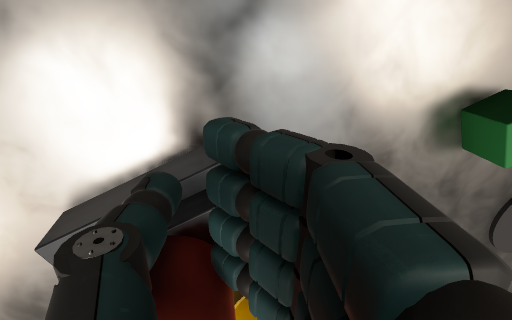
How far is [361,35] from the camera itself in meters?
0.225

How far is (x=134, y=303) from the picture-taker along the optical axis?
0.088 metres

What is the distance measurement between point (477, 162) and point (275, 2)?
0.291 meters

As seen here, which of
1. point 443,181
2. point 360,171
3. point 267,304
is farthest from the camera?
point 443,181

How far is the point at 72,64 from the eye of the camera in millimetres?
200

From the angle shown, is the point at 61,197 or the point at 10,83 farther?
the point at 61,197

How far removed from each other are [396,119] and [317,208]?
0.748 ft

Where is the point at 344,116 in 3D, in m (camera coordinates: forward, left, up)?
(0.256, -0.085, 0.042)

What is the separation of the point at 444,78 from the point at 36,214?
0.406 meters

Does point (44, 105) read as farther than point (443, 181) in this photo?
No

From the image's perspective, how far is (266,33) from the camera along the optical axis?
213 mm

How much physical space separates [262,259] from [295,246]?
0.026 metres

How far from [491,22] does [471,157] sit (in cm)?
14.2

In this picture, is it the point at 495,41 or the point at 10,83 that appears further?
the point at 495,41

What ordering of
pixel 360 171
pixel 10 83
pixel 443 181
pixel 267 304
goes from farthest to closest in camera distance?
pixel 443 181, pixel 10 83, pixel 267 304, pixel 360 171

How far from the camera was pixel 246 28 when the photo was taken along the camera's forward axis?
0.685 feet

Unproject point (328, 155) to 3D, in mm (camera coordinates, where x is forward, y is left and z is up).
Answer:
(105, -29, 2)

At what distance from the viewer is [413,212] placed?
0.203ft

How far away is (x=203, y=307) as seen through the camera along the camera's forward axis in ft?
0.485

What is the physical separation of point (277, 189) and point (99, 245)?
0.074 meters

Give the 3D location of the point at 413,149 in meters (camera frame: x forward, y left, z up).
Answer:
(0.286, -0.169, 0.011)

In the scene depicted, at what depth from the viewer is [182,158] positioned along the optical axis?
23.7cm

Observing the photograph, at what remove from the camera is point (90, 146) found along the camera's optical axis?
22.9 centimetres
